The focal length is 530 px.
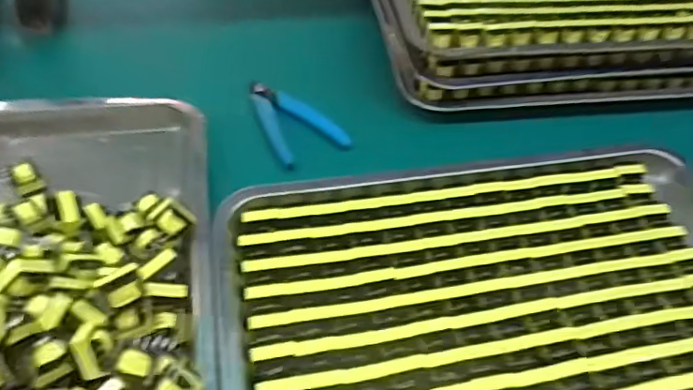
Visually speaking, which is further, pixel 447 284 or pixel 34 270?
pixel 447 284

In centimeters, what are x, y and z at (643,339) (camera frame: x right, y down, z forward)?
(18.9, 9.2, 33.8)

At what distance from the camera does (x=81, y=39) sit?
56.0 cm

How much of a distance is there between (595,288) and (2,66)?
55.5 cm

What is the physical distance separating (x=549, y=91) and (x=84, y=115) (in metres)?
0.428

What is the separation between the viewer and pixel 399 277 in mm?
353

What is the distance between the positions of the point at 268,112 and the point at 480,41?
19.8cm

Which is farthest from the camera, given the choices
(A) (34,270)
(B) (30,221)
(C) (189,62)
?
(C) (189,62)

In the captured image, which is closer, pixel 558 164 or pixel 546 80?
pixel 558 164

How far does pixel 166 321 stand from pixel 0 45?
0.370m

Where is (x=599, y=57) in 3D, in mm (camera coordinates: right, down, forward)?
(238, -129, 498)

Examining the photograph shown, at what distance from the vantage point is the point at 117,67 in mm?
579

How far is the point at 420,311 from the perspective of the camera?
0.342 metres

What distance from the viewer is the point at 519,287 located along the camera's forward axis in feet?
1.166

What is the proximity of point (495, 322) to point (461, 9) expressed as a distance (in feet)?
0.940

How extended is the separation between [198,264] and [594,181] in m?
0.310

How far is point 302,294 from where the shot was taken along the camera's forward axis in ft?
1.115

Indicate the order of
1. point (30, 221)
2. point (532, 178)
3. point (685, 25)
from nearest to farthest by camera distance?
point (30, 221)
point (532, 178)
point (685, 25)

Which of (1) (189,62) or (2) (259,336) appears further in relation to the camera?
(1) (189,62)

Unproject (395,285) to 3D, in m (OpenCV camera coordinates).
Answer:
(0.033, 0.060, 0.351)

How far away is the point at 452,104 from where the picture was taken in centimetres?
50.0

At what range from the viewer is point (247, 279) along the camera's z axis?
34.2 cm

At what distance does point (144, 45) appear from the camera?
0.593m
